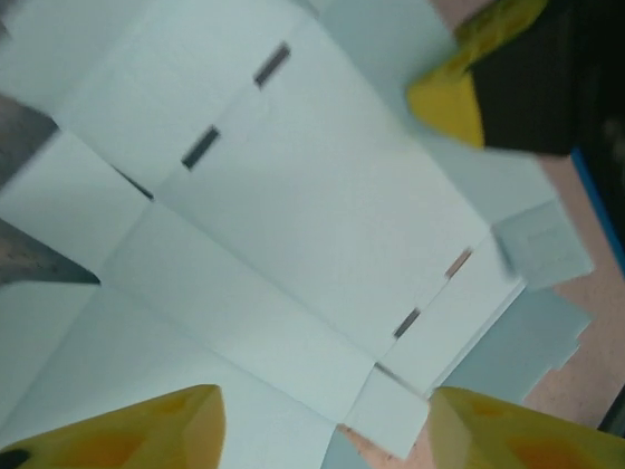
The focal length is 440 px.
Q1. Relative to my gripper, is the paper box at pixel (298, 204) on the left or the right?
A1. left

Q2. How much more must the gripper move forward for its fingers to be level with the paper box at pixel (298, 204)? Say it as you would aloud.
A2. five inches

